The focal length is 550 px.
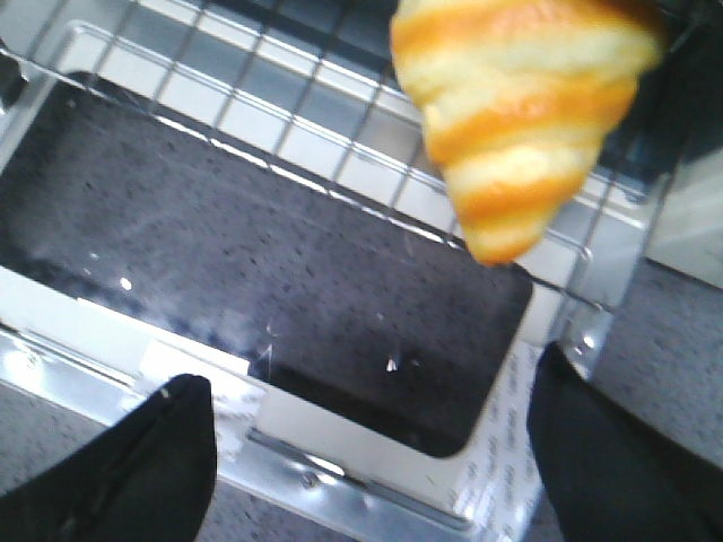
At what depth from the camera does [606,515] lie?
8.4 cm

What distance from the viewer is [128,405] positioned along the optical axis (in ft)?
0.713

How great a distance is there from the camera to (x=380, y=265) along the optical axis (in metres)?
0.269

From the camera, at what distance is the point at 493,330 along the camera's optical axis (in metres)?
0.267

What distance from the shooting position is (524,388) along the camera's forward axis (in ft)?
0.743

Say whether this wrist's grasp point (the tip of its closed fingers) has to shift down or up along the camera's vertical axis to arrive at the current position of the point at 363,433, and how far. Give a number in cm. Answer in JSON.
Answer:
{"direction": "down", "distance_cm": 3.8}

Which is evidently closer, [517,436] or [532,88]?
[532,88]

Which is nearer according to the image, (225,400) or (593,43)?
(593,43)

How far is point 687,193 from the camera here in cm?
21.0

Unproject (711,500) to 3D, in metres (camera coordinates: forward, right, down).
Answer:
(0.067, 0.042, 0.029)

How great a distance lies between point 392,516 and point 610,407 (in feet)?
0.497

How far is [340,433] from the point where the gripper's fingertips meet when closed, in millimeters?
113

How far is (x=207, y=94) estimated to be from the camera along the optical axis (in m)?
0.236

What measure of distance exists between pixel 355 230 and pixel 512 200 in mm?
110

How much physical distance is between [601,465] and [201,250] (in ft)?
0.699

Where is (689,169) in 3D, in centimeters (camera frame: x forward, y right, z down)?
(21.3, 12.6, -3.3)

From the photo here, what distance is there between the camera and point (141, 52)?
0.236 meters

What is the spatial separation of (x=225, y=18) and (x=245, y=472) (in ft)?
0.618

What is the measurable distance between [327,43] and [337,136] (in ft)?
0.139

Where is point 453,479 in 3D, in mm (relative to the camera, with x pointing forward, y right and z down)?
(222, 38, 88)

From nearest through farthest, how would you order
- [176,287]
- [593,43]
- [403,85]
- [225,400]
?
[593,43]
[403,85]
[225,400]
[176,287]

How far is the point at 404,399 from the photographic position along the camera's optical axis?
0.848 feet

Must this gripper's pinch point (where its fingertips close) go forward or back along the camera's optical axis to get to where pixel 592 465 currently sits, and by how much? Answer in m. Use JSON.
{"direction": "back", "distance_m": 0.029}

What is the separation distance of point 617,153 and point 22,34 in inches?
10.14

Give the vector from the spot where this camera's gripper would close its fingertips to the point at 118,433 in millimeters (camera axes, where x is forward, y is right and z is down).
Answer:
(-28, -41, -4)

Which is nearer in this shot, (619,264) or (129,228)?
(619,264)

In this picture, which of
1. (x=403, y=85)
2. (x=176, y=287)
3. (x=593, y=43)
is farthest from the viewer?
(x=176, y=287)
